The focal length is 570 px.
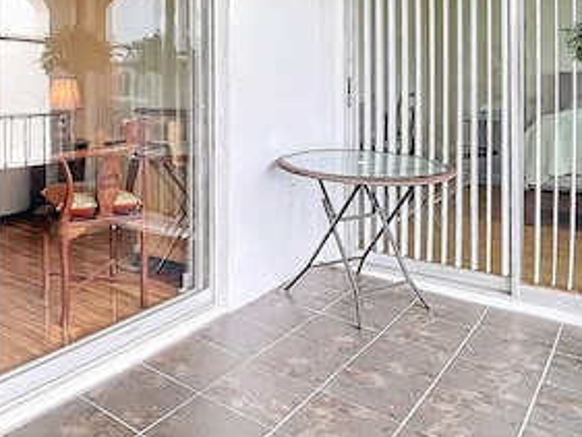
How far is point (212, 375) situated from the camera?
237 centimetres

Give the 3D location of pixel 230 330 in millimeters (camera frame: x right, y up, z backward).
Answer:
(-308, -500, -2791)

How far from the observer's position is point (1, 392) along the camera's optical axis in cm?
195

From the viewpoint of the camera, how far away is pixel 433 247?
358 centimetres

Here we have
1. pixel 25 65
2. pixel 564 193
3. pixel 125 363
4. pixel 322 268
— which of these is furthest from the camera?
pixel 322 268

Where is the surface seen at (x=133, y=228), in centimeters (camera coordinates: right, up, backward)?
(-76, -4, -267)

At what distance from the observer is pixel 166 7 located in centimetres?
253

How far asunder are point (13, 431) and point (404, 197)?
6.98ft

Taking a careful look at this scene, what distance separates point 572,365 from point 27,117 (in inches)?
94.8

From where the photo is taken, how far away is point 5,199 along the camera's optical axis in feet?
6.35

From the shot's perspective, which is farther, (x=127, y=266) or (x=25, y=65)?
(x=127, y=266)

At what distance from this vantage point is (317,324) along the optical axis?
115 inches

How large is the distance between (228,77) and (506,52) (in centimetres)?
147

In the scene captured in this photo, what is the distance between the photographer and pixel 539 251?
3263 mm

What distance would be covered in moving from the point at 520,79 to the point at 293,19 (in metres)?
1.23

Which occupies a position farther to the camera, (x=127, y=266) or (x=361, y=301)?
(x=361, y=301)

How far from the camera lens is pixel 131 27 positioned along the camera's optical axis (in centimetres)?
238

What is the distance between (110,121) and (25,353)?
38.9 inches

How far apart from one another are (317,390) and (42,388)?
40.1 inches

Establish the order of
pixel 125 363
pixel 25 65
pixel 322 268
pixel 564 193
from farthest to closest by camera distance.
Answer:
pixel 322 268, pixel 564 193, pixel 125 363, pixel 25 65

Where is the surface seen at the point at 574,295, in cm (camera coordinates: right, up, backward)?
(134, -32, -319)

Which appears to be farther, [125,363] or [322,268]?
[322,268]

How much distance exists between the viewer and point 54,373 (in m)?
2.16
